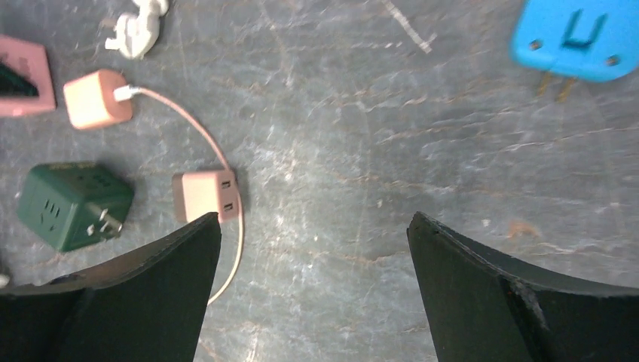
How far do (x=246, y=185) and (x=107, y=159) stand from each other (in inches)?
5.87

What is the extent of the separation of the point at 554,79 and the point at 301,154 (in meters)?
0.173

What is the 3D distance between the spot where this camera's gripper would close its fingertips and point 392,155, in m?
0.107

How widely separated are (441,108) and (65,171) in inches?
11.94

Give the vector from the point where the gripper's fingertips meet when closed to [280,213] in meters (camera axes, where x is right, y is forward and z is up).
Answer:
(-0.028, 0.114, -0.009)

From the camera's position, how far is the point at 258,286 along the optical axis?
0.908 ft

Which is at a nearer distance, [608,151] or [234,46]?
[608,151]

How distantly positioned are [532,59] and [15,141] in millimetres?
474

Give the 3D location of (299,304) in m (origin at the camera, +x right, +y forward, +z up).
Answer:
(-0.015, 0.268, -0.100)

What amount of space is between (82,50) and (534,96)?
0.379 meters

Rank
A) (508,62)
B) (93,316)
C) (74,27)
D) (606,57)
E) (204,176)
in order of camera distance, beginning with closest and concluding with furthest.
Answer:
(93,316), (606,57), (508,62), (204,176), (74,27)

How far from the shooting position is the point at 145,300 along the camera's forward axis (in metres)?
0.084

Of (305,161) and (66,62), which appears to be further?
(66,62)

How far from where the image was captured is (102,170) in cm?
30.0

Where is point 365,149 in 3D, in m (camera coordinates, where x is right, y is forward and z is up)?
(0.035, 0.239, 0.024)

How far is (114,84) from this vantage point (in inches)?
10.93

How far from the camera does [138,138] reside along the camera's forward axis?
296 mm

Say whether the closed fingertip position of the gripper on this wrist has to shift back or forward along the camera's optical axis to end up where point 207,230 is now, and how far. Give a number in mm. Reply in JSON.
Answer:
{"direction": "back", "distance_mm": 20}

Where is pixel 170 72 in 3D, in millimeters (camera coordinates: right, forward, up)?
(-127, 279, 95)

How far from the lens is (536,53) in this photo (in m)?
0.189

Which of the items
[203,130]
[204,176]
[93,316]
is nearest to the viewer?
[93,316]

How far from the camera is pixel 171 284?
9.9 cm

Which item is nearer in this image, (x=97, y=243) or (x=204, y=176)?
(x=204, y=176)

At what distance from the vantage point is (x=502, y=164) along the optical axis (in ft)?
0.703

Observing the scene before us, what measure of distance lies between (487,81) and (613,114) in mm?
73

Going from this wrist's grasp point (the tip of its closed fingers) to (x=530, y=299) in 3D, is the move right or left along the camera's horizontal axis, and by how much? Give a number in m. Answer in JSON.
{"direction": "right", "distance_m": 0.044}

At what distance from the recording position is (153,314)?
8.8cm
